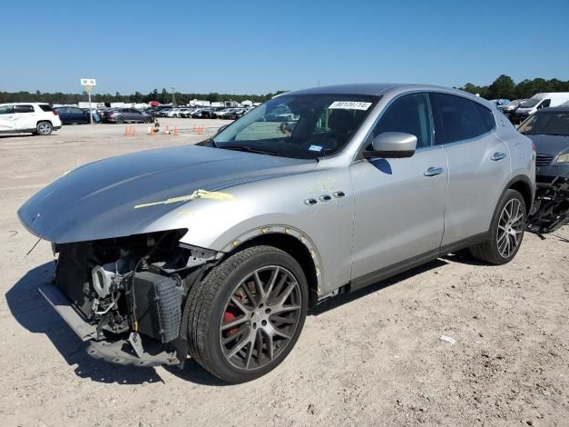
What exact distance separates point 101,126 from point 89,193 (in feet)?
123

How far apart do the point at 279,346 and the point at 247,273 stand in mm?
671

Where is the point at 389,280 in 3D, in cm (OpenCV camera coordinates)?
(106, 67, 480)

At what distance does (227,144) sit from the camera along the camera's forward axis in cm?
416

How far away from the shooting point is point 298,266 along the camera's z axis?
10.3 ft

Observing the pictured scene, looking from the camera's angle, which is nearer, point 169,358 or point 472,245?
point 169,358

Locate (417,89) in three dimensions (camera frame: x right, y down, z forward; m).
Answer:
(1.17, -1.08, 4.17)

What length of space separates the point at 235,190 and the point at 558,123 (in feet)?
25.0

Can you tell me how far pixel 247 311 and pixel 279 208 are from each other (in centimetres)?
66

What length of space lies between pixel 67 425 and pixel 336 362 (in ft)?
5.58

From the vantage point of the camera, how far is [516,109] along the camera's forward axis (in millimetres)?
33407

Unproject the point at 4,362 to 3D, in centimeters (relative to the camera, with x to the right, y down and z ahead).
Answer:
(-190, 101, 325)

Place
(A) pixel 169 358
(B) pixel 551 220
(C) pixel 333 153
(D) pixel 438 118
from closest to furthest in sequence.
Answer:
(A) pixel 169 358, (C) pixel 333 153, (D) pixel 438 118, (B) pixel 551 220

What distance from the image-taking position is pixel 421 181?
3887 mm

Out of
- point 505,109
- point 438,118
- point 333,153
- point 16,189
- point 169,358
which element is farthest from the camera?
point 505,109

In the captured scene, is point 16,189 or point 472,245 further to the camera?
point 16,189

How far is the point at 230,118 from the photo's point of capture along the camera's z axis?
57.7m

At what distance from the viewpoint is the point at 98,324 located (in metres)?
2.79

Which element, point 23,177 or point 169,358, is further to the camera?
point 23,177

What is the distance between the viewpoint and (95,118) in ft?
140

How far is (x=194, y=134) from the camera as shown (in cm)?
2795

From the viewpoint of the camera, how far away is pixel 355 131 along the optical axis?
142 inches

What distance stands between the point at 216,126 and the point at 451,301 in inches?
1446
